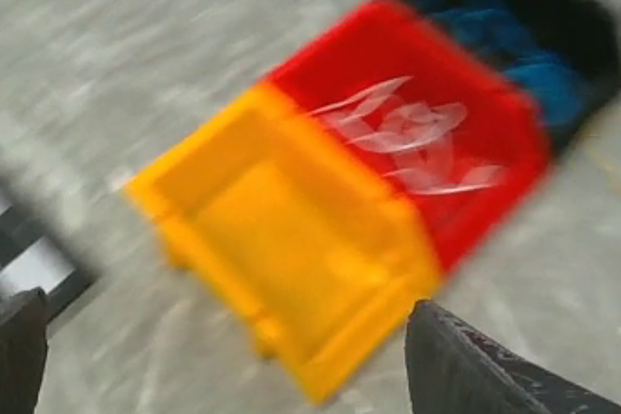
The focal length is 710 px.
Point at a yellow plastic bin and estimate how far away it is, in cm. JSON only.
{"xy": [258, 204], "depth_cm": 53.5}
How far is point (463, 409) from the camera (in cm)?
10.8
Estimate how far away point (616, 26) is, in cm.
52.6
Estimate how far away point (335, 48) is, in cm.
52.0
